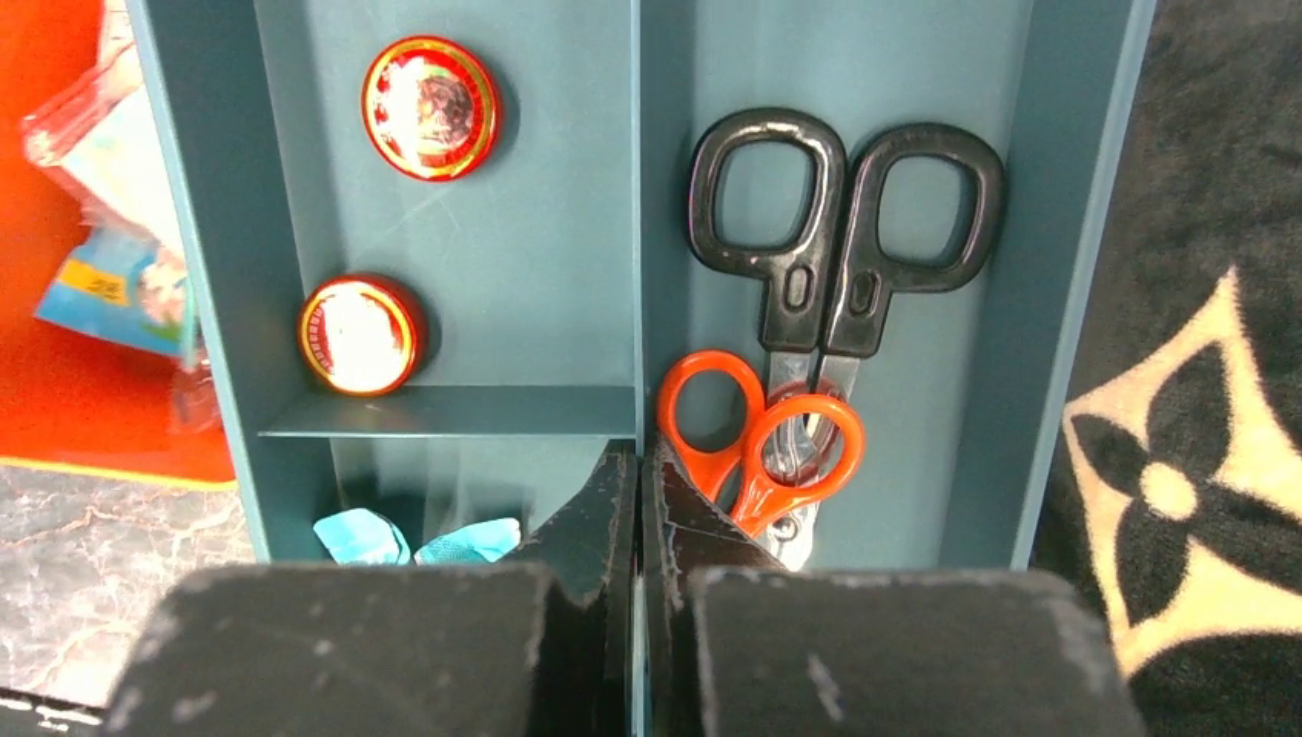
I want to know how far the orange-handled scissors located at (766, 499) is from the camera.
Options: 225 millimetres | 334 millimetres | 495 millimetres | 152 millimetres
152 millimetres

Check whether the width of the lid located at (432, 103) is under 10 millimetres.
Options: Yes | No
No

Depth of the lid located at (432, 103) from the viewer?
Options: 37 millimetres | 67 millimetres | 218 millimetres | 121 millimetres
121 millimetres

